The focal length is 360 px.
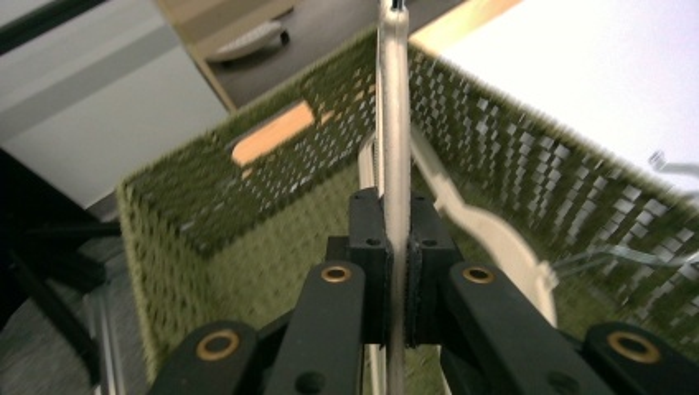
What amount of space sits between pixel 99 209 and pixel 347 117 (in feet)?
4.66

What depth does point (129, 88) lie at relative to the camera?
3.931ft

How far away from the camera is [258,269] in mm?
336

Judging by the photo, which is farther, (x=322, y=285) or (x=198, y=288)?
(x=198, y=288)

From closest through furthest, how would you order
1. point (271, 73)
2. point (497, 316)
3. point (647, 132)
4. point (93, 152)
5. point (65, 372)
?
point (497, 316), point (647, 132), point (65, 372), point (93, 152), point (271, 73)

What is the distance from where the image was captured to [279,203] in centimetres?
37.3

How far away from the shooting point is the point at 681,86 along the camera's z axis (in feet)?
1.09

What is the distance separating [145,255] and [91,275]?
3.820ft

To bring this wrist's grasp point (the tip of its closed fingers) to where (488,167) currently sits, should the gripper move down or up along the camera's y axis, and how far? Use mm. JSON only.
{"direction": "up", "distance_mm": 32}

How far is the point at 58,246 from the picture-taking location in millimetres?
1085

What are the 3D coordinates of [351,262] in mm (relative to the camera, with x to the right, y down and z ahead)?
(0, 14, 80)

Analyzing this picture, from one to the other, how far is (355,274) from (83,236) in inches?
51.69

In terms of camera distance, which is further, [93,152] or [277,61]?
[277,61]

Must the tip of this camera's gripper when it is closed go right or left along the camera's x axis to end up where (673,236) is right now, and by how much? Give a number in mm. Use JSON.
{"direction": "right", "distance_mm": 150}

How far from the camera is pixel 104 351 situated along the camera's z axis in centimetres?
100.9

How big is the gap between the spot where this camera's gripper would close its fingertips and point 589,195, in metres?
0.16

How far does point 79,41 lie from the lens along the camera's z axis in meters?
1.06

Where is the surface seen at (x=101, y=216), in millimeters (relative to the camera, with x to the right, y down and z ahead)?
(-979, 74, 1396)

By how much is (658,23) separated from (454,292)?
0.49 meters

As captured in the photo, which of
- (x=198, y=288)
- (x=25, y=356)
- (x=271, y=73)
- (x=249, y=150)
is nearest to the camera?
(x=198, y=288)

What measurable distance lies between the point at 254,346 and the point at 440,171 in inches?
9.64

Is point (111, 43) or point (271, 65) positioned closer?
point (111, 43)

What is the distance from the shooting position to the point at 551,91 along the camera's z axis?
1.223 ft

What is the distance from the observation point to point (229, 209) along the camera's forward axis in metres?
0.34

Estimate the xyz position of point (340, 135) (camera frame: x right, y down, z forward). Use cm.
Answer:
(-1.0, -6.3, 36.5)

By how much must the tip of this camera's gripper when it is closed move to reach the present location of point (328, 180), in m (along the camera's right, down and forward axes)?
(-0.032, -0.026, 0.262)

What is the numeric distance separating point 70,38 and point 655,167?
138.5 cm
